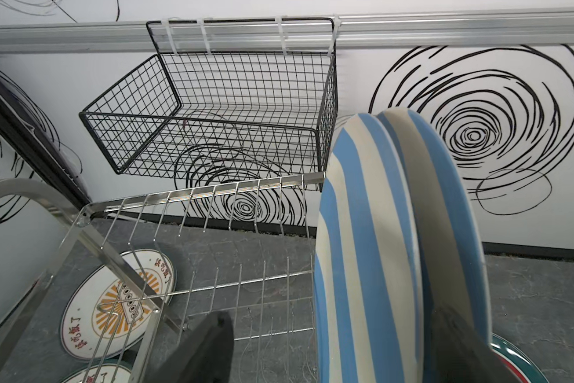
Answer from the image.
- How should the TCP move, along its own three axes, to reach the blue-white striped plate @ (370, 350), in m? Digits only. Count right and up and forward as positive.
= [+0.023, -0.073, +0.035]
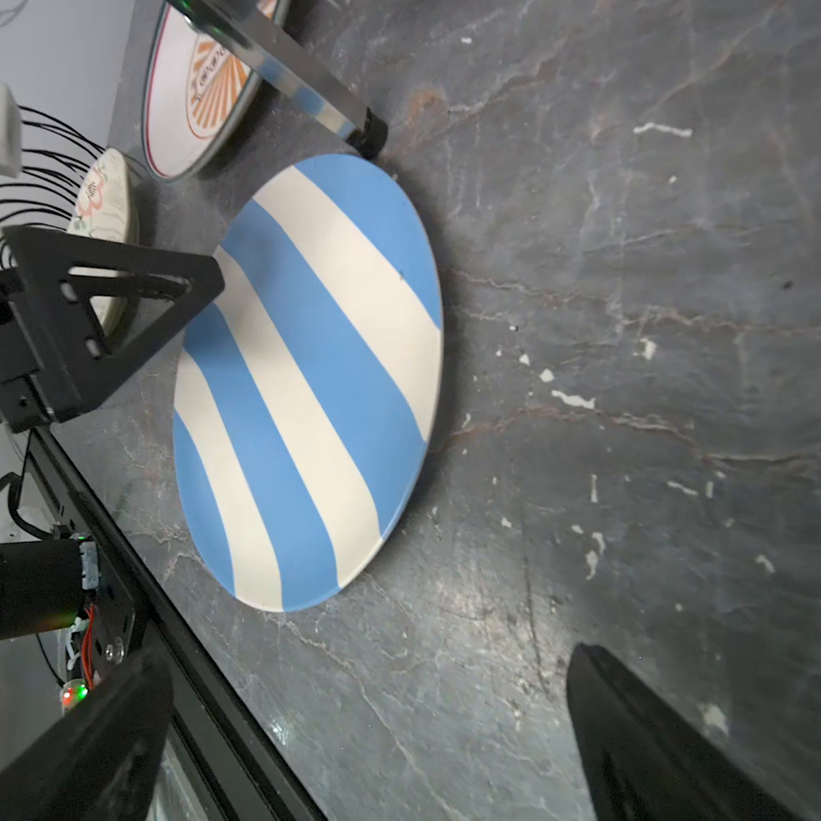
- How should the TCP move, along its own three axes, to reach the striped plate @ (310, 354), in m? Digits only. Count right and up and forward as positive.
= [-0.024, +0.012, +0.140]
